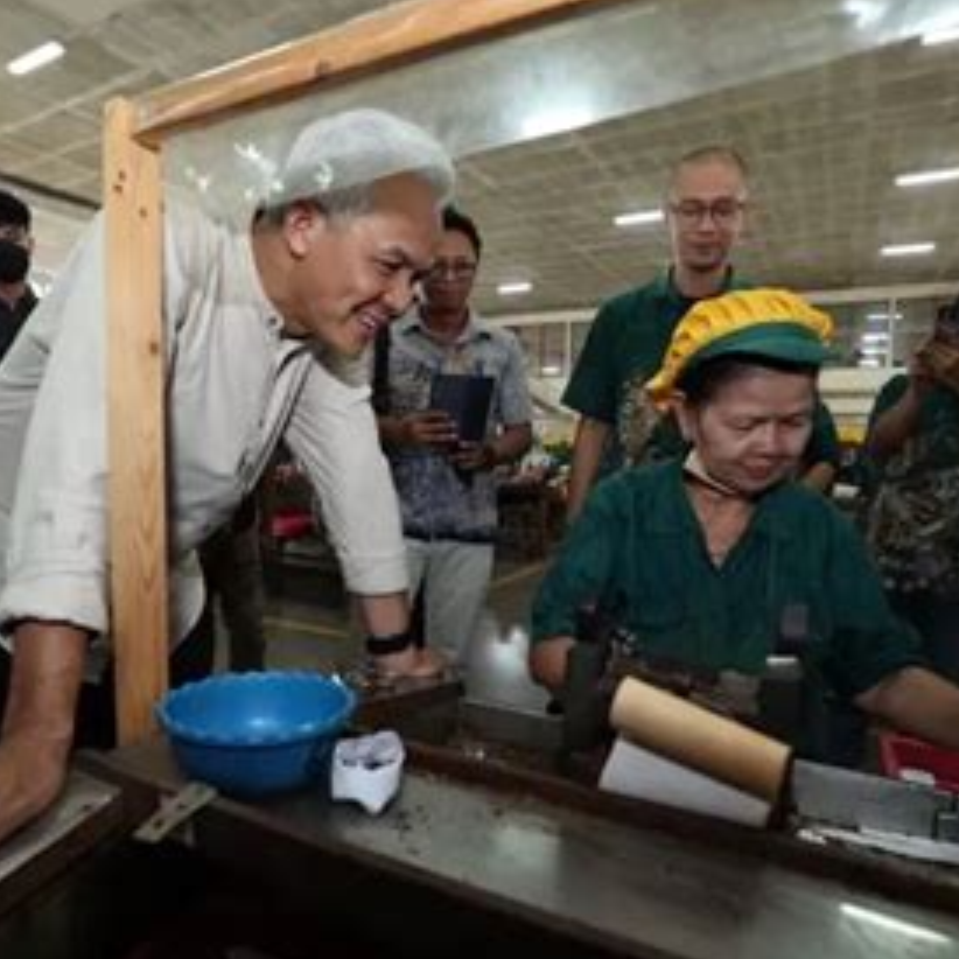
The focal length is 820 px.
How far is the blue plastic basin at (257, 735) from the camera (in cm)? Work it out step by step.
Endpoints: (159, 722), (356, 707)
Real size ≈ 22.2 cm
Apparent size = √((356 - 159)² + (722 - 707)²) = 198 px
Distance = focal length × real size / apparent size = 820 × 22.2 / 198 = 91.9 cm
